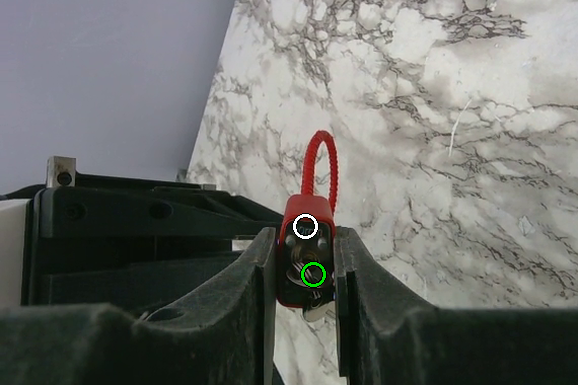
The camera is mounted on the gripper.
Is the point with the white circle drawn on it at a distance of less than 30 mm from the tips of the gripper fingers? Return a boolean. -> true
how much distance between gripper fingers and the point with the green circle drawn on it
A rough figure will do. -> around 19 mm
